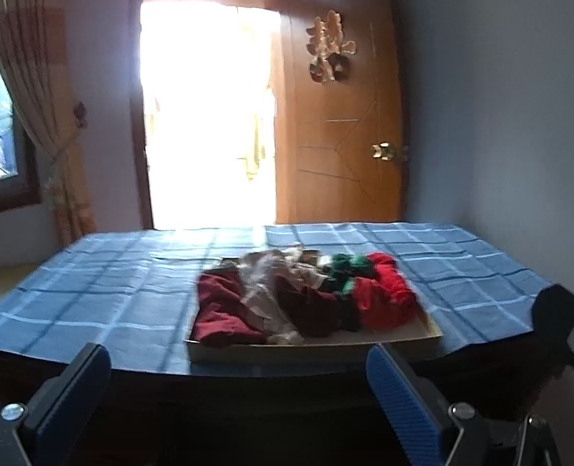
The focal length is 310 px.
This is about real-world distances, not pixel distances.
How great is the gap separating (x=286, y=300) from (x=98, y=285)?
371 millimetres

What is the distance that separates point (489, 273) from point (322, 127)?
3.355ft

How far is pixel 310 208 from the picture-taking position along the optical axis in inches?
62.40

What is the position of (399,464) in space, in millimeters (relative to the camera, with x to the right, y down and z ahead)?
(169, 304, 316)

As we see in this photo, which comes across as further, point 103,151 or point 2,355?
point 103,151

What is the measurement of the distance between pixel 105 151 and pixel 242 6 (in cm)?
117.4

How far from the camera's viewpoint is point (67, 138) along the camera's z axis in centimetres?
110.0

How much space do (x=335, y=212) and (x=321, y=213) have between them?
0.104 metres

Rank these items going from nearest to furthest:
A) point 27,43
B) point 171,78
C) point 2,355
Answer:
point 2,355 → point 27,43 → point 171,78

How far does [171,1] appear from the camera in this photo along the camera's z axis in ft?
4.209

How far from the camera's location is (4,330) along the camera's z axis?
0.313m

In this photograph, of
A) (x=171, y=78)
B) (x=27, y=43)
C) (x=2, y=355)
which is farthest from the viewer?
(x=171, y=78)

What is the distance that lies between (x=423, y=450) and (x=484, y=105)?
41.65 inches

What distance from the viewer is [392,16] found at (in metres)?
0.883

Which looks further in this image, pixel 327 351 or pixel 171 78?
pixel 171 78

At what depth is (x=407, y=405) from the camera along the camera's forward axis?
7.6 centimetres

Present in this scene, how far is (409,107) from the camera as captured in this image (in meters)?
1.052

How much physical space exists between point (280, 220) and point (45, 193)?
4.358 feet

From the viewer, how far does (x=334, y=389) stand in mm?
327

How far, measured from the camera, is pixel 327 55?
3.990 feet

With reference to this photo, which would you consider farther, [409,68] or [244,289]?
[409,68]

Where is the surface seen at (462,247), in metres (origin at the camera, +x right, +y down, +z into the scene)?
(0.463, 0.028, 0.719)

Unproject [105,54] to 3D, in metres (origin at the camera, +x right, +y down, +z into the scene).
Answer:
(-0.819, -0.886, 1.117)
